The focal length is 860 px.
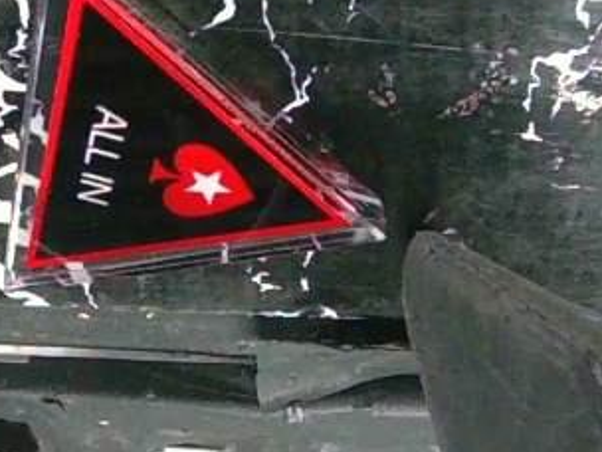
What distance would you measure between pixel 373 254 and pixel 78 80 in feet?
0.204

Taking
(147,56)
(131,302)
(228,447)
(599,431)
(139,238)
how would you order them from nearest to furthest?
(599,431) < (147,56) < (139,238) < (131,302) < (228,447)

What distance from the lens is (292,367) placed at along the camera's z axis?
0.596 ft

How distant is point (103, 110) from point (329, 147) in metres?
0.038

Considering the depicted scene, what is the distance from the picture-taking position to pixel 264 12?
0.417 feet

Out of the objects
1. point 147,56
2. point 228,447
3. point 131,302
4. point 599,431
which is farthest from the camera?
point 228,447

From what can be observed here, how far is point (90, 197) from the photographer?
14.2cm

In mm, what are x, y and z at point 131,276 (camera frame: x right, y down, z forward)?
(-33, 10, 164)

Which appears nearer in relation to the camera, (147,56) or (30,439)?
(147,56)

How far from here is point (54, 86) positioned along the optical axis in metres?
0.129

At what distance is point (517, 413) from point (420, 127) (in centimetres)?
4.8

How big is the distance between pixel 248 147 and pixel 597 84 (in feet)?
0.173

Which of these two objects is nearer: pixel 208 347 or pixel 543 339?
pixel 543 339

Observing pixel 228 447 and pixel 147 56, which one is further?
pixel 228 447

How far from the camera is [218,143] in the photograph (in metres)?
0.135

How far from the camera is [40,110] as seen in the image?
0.133 m

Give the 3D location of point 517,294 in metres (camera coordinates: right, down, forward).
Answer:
(0.027, 0.009, 0.118)

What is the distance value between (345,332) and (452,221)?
0.033 meters

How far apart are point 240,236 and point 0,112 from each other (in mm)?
46

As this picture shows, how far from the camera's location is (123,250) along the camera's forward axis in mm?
149

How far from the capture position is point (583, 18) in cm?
12.8

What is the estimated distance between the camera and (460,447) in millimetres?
132

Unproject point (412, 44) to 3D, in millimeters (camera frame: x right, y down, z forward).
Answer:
(16, -27, 131)
